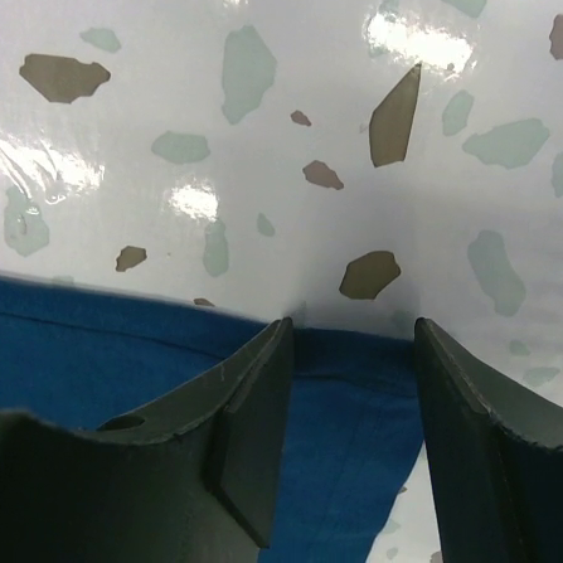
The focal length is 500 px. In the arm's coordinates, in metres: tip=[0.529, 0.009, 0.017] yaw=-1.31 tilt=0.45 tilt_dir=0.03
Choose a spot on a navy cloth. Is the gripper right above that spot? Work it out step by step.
Navy cloth: at (73, 355)
Going straight down, the gripper lands at: (350, 321)
Error right in the picture ≈ -0.085 m
Error up in the picture ≈ -0.007 m
Picture right, in the arm's axes = (cos(yaw), sin(yaw)) = (cos(-1.31), sin(-1.31)) = (0.258, -0.966)
Picture up, in the arm's axes = (-sin(yaw), cos(yaw)) = (0.966, 0.258)
Move = error right · picture right + error up · picture up = -0.085 · (0.258, -0.966) + (-0.007) · (0.966, 0.258) = (-0.029, 0.080) m
Goal = tip + move = (0.529, 0.009) + (-0.029, 0.080) = (0.500, 0.089) m
Length of the move = √((-0.029)² + 0.080²) = 0.085 m
Lined up (within 0.02 m)? 0.085 ≥ 0.02, so no
